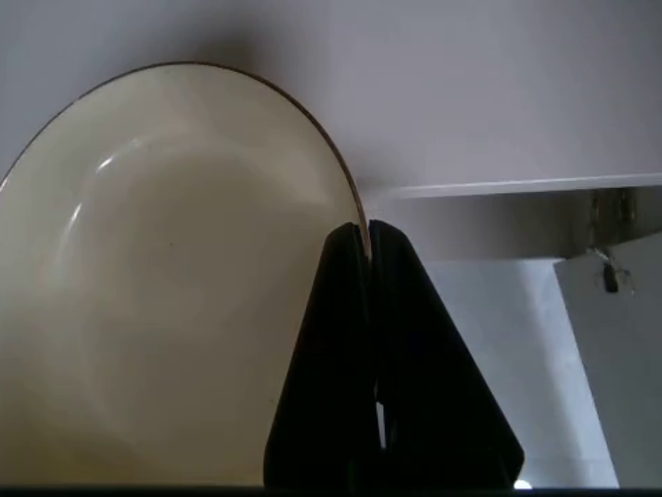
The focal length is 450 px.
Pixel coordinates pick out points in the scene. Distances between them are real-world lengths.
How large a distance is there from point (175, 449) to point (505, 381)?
0.529 meters

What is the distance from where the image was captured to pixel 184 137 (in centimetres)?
16.6

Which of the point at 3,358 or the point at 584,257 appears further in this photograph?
the point at 584,257

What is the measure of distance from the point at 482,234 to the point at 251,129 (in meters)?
0.408

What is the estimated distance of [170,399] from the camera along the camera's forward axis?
0.552 ft

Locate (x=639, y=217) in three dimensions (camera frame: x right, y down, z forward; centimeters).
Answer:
(24.4, -2.5, 35.5)

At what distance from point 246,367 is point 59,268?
8.2 centimetres

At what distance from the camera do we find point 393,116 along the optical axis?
236 millimetres

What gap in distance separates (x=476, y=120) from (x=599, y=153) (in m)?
0.062

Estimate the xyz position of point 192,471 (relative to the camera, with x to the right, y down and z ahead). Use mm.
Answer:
(-49, 78, 158)

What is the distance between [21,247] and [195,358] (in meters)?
0.076

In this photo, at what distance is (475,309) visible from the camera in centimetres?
61.7

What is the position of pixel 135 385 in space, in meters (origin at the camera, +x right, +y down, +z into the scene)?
(-0.074, 0.052, 0.170)

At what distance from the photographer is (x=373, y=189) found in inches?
9.22

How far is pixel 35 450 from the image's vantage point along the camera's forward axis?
0.154 metres

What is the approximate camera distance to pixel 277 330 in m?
0.162

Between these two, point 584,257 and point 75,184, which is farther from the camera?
point 584,257

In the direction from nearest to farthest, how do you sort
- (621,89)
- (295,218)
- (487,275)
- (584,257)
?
1. (295,218)
2. (621,89)
3. (584,257)
4. (487,275)

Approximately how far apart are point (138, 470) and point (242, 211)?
98 mm

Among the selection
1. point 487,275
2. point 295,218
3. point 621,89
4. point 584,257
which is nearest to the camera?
point 295,218

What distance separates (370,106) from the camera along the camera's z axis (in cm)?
23.8

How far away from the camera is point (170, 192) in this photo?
0.561 feet

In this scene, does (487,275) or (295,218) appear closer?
(295,218)
